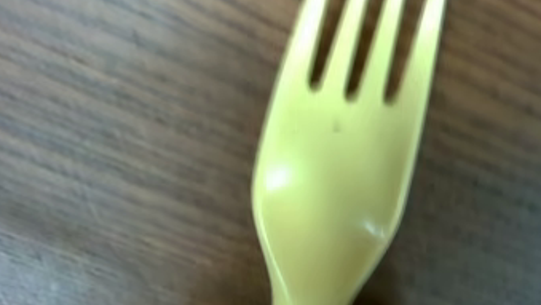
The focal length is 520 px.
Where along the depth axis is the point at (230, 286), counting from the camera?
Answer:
About 10 centimeters.
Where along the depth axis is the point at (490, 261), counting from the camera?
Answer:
About 9 centimeters.
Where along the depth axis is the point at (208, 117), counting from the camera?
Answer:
About 9 centimeters.
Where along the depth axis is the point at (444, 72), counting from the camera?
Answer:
About 9 centimeters.
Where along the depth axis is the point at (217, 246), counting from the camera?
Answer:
About 9 centimeters.
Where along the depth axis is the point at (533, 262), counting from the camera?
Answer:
About 9 centimeters.
